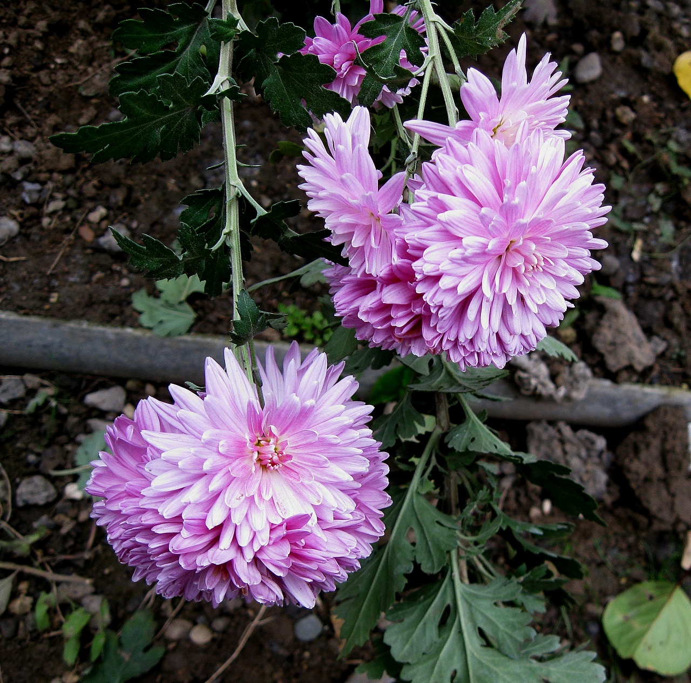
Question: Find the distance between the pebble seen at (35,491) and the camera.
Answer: about 351 millimeters

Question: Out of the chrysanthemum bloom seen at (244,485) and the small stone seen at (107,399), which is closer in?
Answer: the chrysanthemum bloom

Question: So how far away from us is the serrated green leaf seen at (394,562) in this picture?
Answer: about 265 millimeters

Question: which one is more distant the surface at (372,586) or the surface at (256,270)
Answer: the surface at (256,270)

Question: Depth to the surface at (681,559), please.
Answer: about 384 millimeters

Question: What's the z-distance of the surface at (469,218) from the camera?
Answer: about 193 millimeters

